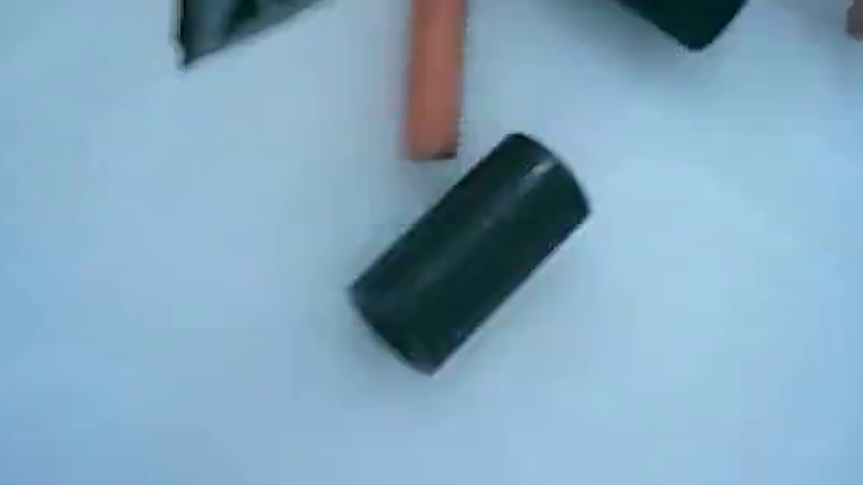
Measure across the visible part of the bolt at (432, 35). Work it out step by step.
Physical size ≈ 1.7 cm
Opposite edges: (409, 34), (463, 38)
Apparent size = √((463 - 409)² + (38 - 34)²) = 54 px
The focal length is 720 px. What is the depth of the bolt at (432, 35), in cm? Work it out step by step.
Distance from the camera = focal length · physical size / apparent size = 720 · 1.7 / 54 = 22.7 cm
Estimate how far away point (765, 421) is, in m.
0.238
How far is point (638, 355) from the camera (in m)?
0.240
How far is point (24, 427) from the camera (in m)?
0.261
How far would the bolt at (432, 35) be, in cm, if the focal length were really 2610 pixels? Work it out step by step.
Distance from the camera = focal length · physical size / apparent size = 2610 · 1.7 / 54 = 82.2 cm
